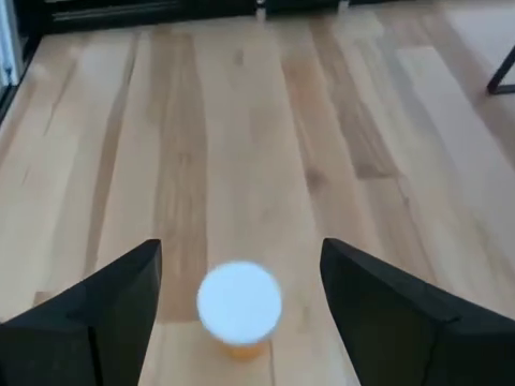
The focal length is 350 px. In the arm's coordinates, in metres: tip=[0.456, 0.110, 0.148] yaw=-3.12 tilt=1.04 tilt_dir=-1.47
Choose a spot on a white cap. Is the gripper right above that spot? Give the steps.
White cap: at (240, 296)
Where the gripper would land: (252, 336)
Error right in the image ≈ -0.005 m
Error up in the image ≈ 0.020 m
Image right, in the arm's axes = (cos(yaw), sin(yaw)) = (cos(-3.12), sin(-3.12)) = (-1.000, -0.022)
Image up, in the arm's axes = (-sin(yaw), cos(yaw)) = (0.022, -1.000)
Move = error right * image right + error up * image up = -0.005 * (-1.000, -0.022) + 0.020 * (0.022, -1.000) = (0.005, -0.020) m
New position = tip + move = (0.456, 0.110) + (0.005, -0.020) = (0.461, 0.090) m
Length of the move = sqrt(0.005^2 + (-0.020)^2) = 0.021 m
Lined up (within 0.02 m)? 0.021 >= 0.02, so no
